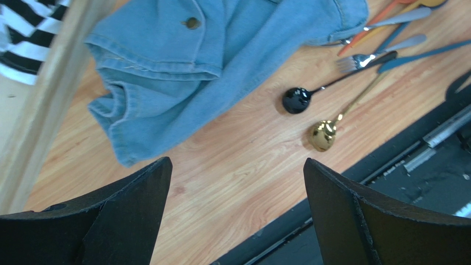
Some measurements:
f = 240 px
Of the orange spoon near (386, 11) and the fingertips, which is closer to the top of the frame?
the orange spoon near (386, 11)

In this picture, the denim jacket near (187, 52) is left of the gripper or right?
left

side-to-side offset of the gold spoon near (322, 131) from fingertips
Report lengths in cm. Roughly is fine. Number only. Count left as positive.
-12

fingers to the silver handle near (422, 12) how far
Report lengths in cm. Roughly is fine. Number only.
42

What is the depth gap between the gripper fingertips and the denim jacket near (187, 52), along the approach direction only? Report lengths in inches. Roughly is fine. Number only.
8

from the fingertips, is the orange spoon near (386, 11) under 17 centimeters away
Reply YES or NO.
NO

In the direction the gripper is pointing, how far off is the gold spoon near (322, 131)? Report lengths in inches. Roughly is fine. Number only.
6

